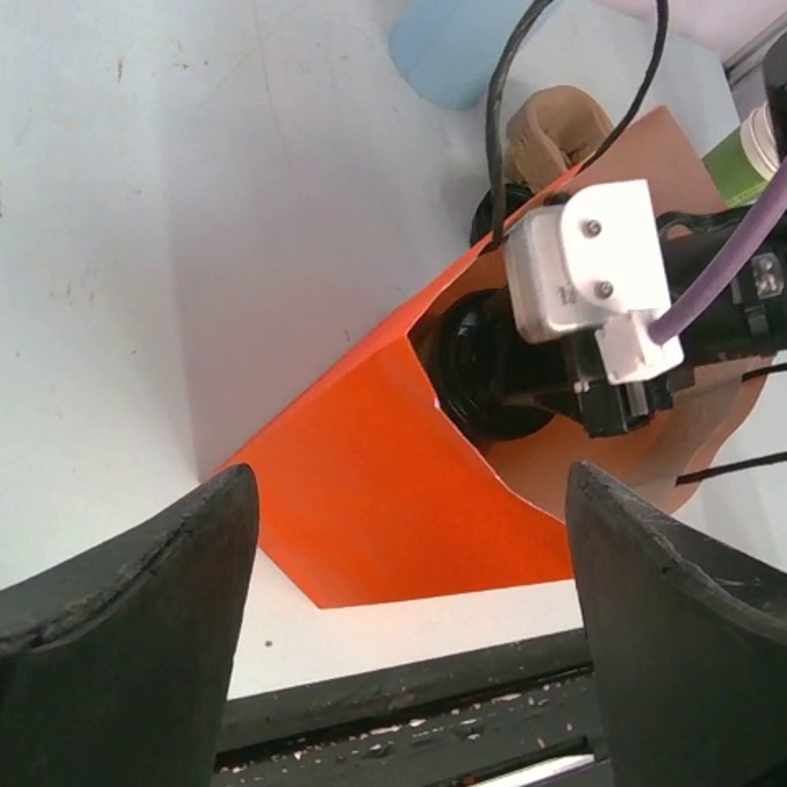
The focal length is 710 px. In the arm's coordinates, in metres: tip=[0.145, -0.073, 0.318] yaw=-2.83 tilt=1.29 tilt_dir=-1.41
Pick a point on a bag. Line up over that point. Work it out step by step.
Bag: at (376, 494)
Where the gripper would land: (153, 601)
Gap right in the image ~ 0.054 m
Gap up in the image ~ 0.031 m
Image right, in the arm's axes = (cos(yaw), sin(yaw)) = (cos(-2.83), sin(-2.83)) = (-0.952, -0.307)
Image up, in the arm's axes = (-sin(yaw), cos(yaw)) = (0.307, -0.952)
Move = gap right * image right + gap up * image up = 0.054 * (-0.952, -0.307) + 0.031 * (0.307, -0.952) = (-0.042, -0.046) m
New position = tip + move = (0.145, -0.073) + (-0.042, -0.046) = (0.103, -0.119) m
Length of the move = sqrt((-0.042)**2 + (-0.046)**2) = 0.062 m
Lined up already (within 0.02 m)? 0.062 >= 0.02, so no
